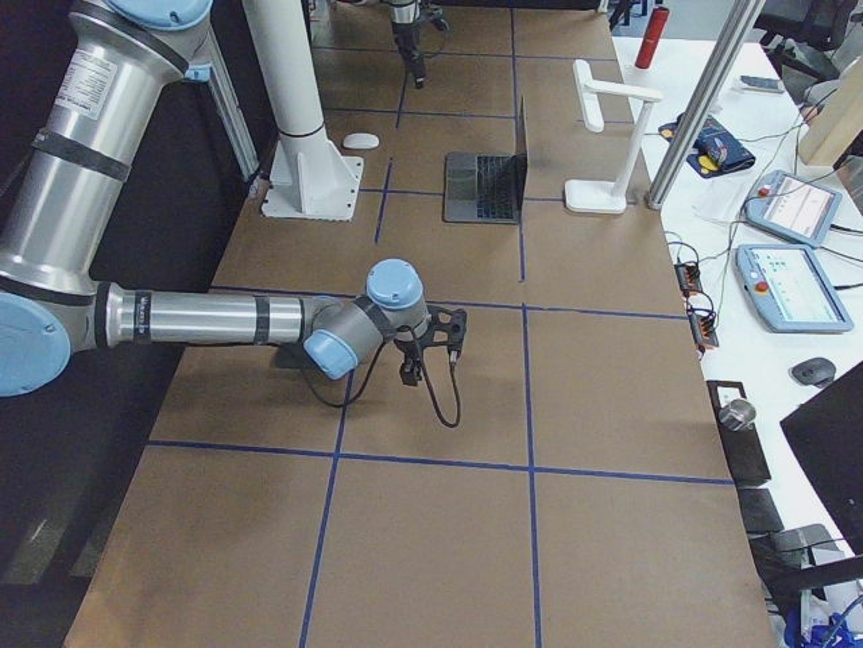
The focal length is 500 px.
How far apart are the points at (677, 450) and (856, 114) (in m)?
1.342
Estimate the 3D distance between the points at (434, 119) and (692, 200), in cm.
88.9
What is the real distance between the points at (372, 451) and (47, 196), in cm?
70.6
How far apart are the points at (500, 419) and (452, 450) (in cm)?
12.5
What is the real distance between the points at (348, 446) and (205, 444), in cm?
29.7
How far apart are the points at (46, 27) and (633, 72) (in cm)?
200.2
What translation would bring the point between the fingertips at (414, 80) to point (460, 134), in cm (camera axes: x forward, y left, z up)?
23.1, -14.4, -6.8
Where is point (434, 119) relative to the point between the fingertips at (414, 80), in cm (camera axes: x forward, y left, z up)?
28.1, -6.0, 0.0
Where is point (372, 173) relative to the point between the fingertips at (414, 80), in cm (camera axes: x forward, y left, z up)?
11.5, 13.2, -23.1
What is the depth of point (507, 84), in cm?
181.4
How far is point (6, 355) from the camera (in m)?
0.516
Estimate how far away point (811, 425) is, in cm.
93.5
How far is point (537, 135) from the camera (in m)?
1.638
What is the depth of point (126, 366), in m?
1.096
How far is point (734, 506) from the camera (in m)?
0.968
